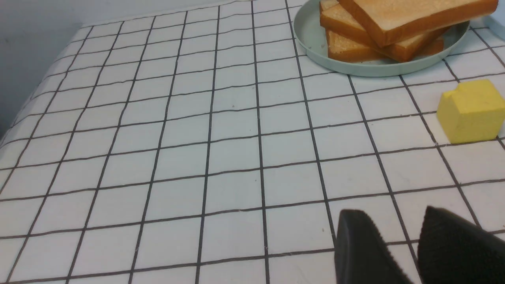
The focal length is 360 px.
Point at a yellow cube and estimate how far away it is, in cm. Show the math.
Position in the image: (471, 112)
Edges: (467, 81), (474, 141)
Size in the image = sqrt((474 - 467)**2 + (141 - 81)**2) = 60 px
Actual size ~ 4.9 cm
Depth = focal length * actual size / size in the image = 360 * 4.9 / 60 = 29.4 cm
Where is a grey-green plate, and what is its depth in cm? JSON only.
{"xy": [311, 35], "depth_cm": 44.8}
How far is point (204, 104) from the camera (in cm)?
38.9
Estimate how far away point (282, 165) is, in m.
0.306
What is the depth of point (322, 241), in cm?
24.9
